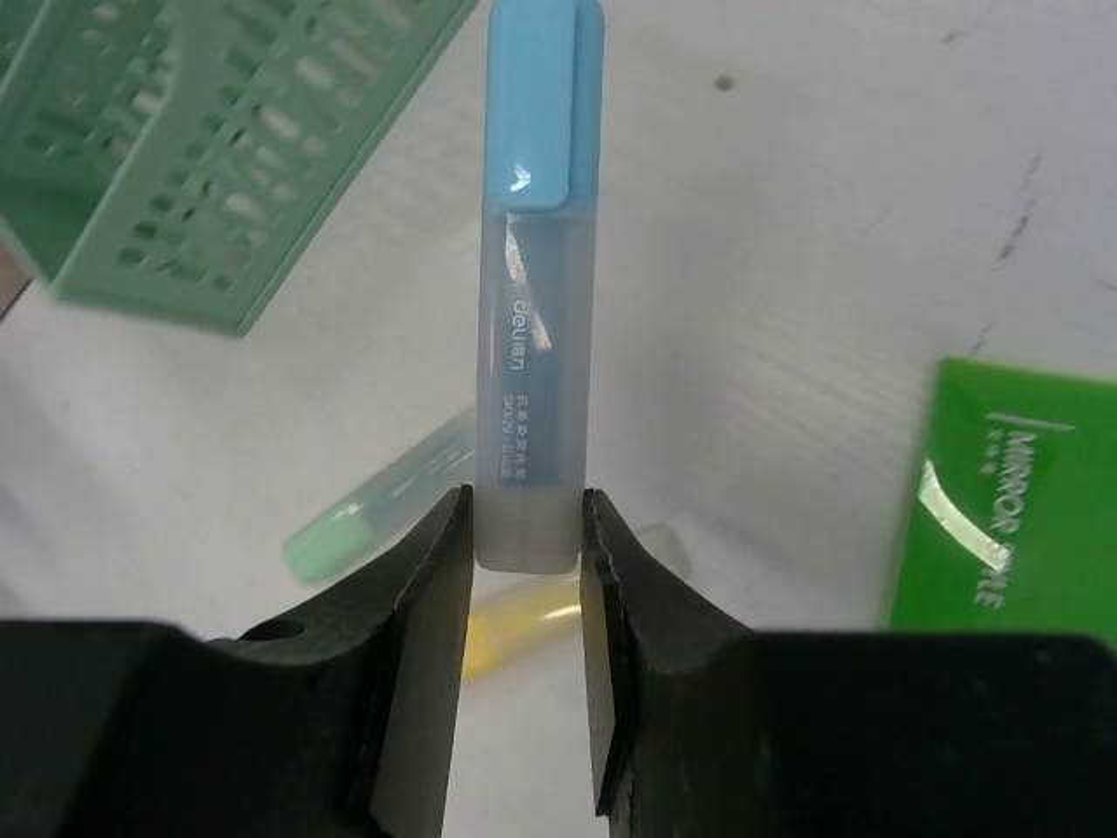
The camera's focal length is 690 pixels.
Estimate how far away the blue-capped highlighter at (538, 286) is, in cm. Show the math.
Actual size ≈ 2.2 cm
Edge pixels: (480, 284), (592, 288)
Size in the image = sqrt((592 - 480)^2 + (288 - 284)^2) = 112 px
Depth = focal length * actual size / size in the image = 690 * 2.2 / 112 = 13.6 cm
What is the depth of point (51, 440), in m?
0.38
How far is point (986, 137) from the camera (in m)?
0.22
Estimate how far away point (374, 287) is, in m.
0.30
